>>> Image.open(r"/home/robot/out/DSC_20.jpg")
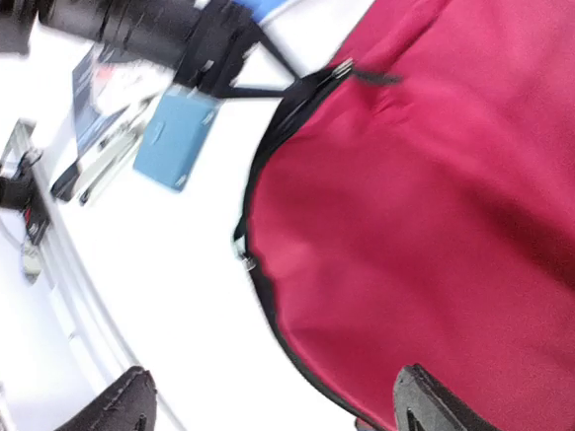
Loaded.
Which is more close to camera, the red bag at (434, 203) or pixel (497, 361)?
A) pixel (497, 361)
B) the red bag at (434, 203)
A) pixel (497, 361)
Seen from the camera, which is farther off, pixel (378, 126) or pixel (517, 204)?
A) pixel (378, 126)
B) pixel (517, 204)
A) pixel (378, 126)
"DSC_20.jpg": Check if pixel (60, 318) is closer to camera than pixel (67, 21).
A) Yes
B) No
B) No
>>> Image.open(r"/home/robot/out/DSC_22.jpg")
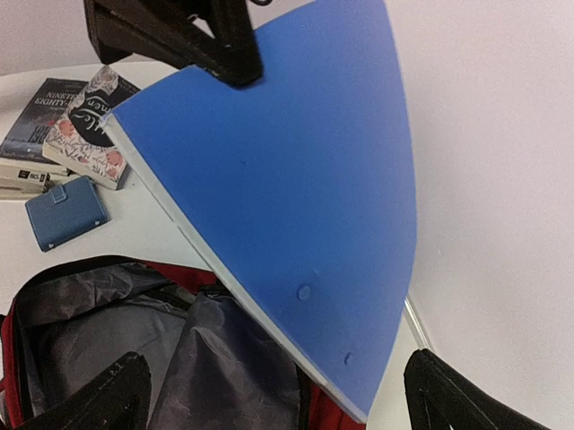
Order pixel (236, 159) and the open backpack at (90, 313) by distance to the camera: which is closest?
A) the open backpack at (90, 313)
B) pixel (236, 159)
B) pixel (236, 159)
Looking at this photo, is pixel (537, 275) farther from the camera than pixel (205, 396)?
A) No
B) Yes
B) Yes
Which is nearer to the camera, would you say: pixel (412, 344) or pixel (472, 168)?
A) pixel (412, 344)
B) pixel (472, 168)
B) pixel (472, 168)
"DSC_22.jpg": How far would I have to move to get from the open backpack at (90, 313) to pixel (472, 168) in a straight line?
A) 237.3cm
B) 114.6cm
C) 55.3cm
C) 55.3cm
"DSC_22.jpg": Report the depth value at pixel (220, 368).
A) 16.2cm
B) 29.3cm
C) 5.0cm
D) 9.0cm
B) 29.3cm
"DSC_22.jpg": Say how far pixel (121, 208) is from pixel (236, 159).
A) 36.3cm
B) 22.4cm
A) 36.3cm
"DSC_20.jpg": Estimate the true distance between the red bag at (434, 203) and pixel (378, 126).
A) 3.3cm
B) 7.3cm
B) 7.3cm
